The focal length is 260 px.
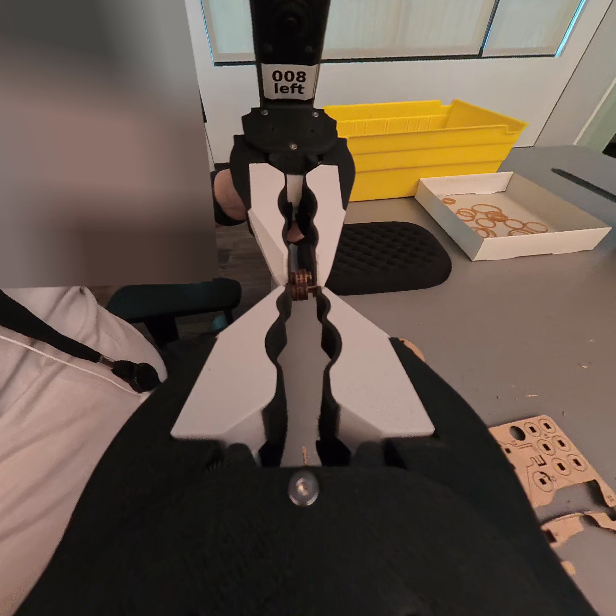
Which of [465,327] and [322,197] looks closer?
[322,197]

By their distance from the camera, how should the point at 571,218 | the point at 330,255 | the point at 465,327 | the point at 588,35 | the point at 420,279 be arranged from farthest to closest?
the point at 588,35
the point at 571,218
the point at 420,279
the point at 465,327
the point at 330,255

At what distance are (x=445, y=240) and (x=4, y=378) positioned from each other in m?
0.470

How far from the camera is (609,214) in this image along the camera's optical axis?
40.3 cm

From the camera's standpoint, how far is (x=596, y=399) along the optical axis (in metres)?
0.207

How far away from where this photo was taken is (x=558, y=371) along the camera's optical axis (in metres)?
0.225

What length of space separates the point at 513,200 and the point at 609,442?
397 millimetres

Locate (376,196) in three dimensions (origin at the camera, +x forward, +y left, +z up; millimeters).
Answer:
(443, -118, 191)

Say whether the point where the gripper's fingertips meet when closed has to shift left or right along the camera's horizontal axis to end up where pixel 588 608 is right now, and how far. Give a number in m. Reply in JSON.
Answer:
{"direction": "right", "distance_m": 0.045}

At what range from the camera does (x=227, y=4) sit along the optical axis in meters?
1.854

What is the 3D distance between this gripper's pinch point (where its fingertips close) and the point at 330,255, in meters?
0.032

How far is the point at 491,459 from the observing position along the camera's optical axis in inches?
2.29

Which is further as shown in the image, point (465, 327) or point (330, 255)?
point (465, 327)

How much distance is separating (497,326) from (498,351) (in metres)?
0.033

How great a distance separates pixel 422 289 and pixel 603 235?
24.7 centimetres

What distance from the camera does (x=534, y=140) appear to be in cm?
269.3

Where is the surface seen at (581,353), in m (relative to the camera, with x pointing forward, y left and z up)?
(0.236, -0.250, -0.042)

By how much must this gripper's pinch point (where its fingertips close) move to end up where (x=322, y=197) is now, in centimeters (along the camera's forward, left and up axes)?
(2.8, -1.2, 6.4)

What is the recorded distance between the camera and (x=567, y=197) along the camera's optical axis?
444 mm

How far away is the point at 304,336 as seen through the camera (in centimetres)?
25.5

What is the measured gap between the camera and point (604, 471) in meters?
0.174

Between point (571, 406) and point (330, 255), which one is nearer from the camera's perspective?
point (330, 255)

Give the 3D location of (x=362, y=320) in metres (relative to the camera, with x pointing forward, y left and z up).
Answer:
(0.103, -0.022, -0.005)

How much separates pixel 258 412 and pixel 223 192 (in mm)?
293

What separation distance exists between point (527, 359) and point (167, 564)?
0.958 feet

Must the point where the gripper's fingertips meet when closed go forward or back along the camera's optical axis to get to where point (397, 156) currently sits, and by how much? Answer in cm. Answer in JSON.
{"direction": "forward", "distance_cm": 24.1}

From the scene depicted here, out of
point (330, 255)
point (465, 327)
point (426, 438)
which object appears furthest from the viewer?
point (465, 327)
